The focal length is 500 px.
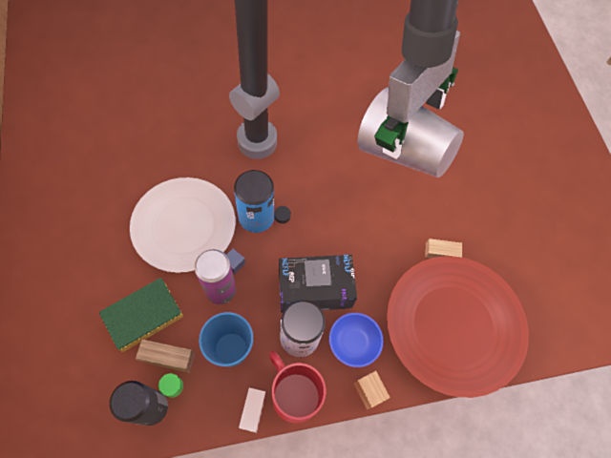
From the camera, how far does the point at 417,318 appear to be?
866 millimetres

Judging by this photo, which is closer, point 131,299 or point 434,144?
point 434,144

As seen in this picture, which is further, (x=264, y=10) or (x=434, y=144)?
(x=264, y=10)

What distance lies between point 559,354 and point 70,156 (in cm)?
96.6

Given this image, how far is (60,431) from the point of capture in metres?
0.768

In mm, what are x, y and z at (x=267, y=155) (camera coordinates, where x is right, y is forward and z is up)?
(-74, 977, 145)

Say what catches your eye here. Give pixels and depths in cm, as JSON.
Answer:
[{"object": "block", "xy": [252, 410], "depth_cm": 76.0}, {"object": "cylinder", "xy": [171, 385], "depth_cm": 77.6}, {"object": "plate", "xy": [457, 326], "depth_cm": 86.4}, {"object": "bowl", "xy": [356, 340], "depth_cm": 84.5}]

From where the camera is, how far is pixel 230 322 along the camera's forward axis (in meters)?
0.793

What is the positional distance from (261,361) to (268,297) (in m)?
0.110

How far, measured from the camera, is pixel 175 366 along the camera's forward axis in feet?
2.560

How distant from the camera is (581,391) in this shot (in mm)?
1451

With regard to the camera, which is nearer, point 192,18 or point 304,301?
point 304,301

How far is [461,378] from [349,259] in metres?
0.269

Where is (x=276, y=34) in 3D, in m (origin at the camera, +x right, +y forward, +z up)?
(-0.065, 1.115, 0.435)

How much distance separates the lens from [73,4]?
44.05 inches

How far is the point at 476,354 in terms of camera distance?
0.847 metres

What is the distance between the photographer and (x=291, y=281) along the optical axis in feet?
2.677

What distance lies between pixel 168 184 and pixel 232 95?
0.214 metres
